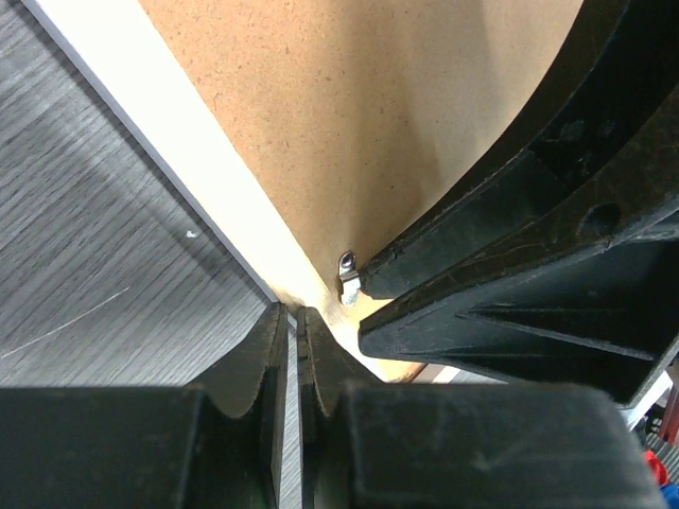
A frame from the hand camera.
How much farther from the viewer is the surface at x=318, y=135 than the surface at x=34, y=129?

39 mm more distance.

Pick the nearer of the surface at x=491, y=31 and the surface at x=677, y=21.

The surface at x=677, y=21, by the look of it.

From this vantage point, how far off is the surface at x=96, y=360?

Around 130 mm.

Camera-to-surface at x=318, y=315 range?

About 133 mm from the camera.

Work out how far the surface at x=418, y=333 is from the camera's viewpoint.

About 143 mm from the camera.

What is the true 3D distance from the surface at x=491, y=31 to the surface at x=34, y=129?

Estimated: 146 mm.

